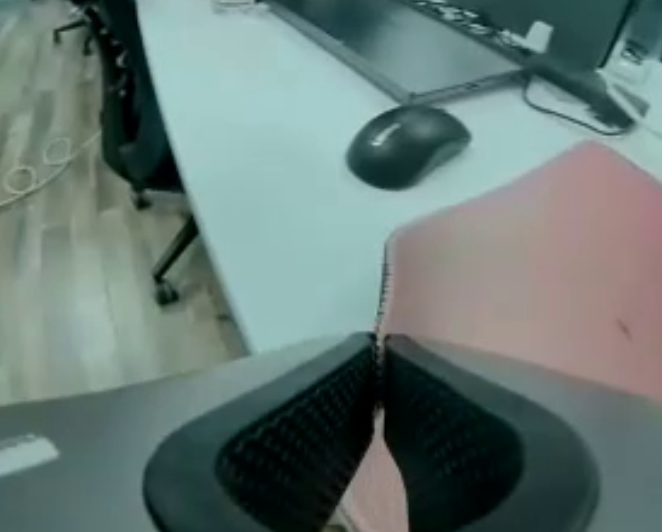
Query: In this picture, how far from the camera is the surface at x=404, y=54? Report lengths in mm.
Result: around 350 millimeters
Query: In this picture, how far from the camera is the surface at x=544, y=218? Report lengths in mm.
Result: around 238 millimeters
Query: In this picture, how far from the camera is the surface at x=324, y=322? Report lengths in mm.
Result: around 185 millimeters
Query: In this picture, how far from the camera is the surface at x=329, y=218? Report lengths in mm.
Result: around 225 millimeters
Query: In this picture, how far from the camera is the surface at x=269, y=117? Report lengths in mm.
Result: around 283 millimeters
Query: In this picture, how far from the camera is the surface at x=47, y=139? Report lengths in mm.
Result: around 1362 millimeters
